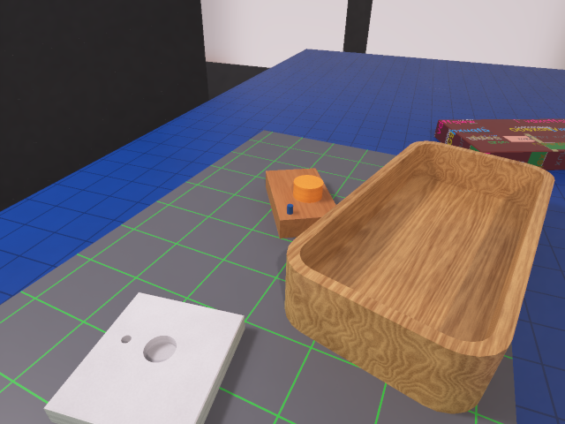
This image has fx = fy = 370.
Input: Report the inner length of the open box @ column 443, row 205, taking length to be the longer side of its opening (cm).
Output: 19
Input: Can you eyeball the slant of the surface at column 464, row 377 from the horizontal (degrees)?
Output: 90
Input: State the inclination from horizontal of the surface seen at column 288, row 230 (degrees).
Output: 90
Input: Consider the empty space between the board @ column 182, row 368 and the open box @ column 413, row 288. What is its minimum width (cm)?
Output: 2
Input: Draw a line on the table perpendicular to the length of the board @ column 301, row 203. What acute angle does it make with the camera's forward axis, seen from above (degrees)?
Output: 80
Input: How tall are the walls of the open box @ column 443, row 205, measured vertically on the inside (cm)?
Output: 3
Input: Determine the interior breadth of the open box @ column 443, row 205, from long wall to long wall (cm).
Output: 9
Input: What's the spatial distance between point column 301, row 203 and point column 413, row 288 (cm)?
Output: 10
